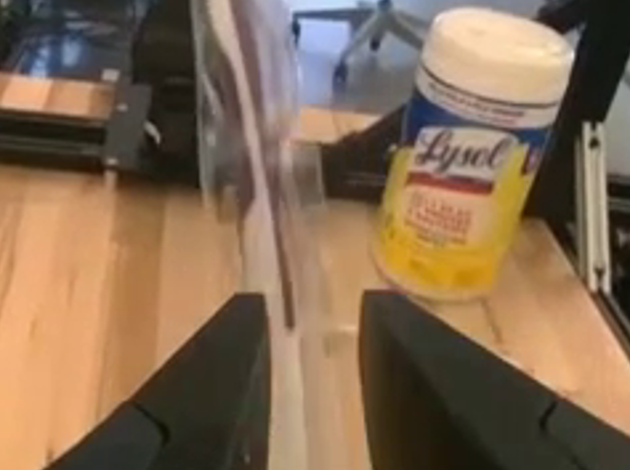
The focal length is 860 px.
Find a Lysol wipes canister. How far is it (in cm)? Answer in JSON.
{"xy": [493, 59], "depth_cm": 59.7}
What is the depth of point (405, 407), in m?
0.085
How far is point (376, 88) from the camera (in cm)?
318.2
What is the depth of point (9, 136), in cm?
80.1
